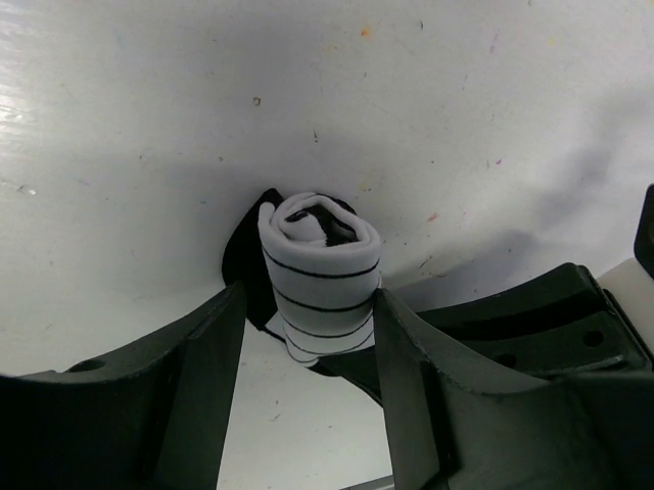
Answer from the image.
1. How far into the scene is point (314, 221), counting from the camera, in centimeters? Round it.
The depth is 15 centimeters.
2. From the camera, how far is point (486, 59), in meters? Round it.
Close to 0.16 meters.
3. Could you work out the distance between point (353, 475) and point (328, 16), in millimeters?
About 322 millimeters, straight-line.
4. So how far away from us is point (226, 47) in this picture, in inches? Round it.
I'd estimate 5 inches.
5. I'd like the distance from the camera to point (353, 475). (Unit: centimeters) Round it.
Around 32 centimeters.
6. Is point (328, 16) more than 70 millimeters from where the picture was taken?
Yes
